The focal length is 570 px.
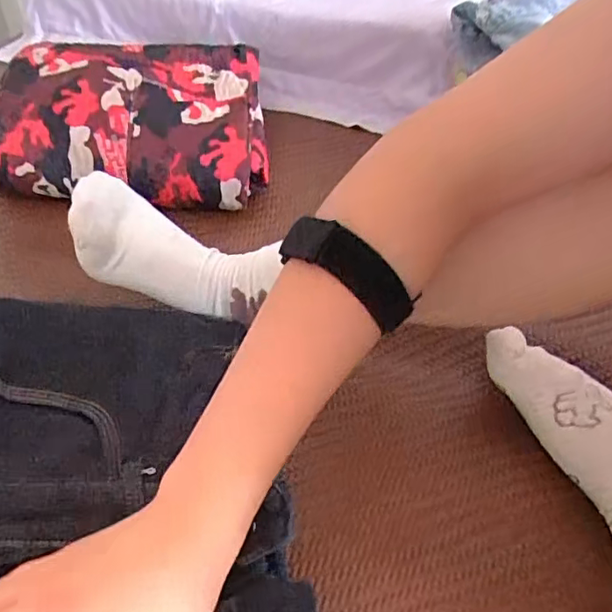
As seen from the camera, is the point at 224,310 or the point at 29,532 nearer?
the point at 29,532

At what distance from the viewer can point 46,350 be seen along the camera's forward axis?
394mm

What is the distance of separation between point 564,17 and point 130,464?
31.5cm

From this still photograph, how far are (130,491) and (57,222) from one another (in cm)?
37.1

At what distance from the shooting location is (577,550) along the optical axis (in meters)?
0.388

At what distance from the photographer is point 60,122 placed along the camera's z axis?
57.9cm

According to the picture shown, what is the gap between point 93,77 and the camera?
61.4 cm

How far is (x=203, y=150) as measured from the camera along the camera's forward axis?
579 millimetres

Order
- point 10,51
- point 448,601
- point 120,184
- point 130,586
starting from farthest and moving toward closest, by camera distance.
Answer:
point 10,51
point 120,184
point 448,601
point 130,586

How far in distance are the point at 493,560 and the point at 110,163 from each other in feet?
1.611

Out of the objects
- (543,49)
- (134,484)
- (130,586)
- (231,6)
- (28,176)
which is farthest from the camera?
(231,6)

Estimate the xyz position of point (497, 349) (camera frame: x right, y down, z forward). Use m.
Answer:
(0.140, 0.034, 0.443)

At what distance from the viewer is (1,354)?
373 millimetres

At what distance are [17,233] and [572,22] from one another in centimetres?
53.3

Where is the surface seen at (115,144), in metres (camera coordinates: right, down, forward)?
(-0.194, -0.162, 0.573)

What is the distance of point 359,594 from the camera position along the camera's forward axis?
358mm

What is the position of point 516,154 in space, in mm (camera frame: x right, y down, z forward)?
(95, -69, 284)

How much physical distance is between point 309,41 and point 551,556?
0.643 m

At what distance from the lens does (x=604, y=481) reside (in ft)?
1.342

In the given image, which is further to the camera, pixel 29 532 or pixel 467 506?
pixel 467 506

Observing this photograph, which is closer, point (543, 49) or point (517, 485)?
point (543, 49)

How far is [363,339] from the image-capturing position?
276 millimetres

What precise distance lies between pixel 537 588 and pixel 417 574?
0.075m
